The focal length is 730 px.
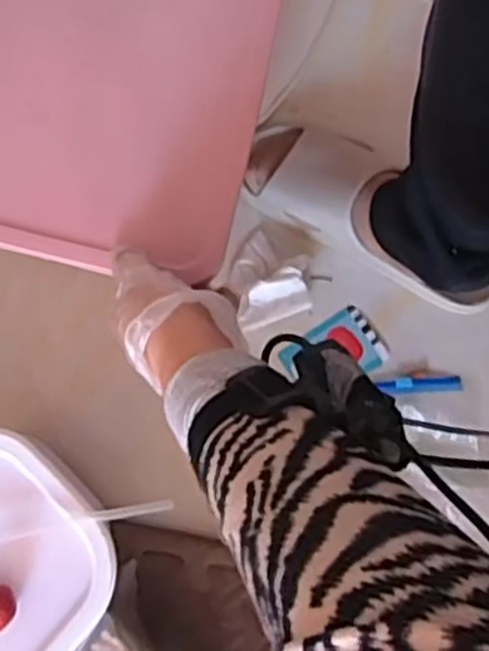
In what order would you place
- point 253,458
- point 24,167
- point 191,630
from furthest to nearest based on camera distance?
point 191,630 → point 24,167 → point 253,458

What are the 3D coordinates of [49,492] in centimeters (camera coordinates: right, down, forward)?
(-14.5, 11.8, 56.1)

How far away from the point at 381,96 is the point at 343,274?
7.42 inches

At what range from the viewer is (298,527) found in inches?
12.58

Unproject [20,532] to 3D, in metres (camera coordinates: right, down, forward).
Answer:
(-0.164, 0.144, 0.555)

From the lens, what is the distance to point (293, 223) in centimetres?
71.7

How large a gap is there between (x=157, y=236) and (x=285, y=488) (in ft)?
0.911

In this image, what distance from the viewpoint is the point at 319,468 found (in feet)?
1.134

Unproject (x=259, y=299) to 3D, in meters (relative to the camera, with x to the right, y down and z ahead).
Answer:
(0.012, -0.029, 0.709)

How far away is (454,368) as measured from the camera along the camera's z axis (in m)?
0.737

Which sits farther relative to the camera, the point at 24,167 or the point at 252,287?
the point at 252,287

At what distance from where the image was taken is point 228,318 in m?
0.479

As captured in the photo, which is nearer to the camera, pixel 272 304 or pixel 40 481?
pixel 40 481

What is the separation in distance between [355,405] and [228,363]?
0.070 metres

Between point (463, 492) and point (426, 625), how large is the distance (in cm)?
45.7

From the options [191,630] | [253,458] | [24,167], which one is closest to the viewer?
[253,458]

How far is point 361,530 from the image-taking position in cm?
31.4

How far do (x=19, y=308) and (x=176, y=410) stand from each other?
34.8 cm

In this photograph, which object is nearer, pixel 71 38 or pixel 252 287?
pixel 71 38

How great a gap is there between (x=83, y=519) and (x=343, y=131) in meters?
0.429

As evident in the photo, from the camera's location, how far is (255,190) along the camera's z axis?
706 mm

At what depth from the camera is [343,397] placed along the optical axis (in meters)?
0.414

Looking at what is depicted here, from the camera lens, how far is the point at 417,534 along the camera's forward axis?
1.038 ft
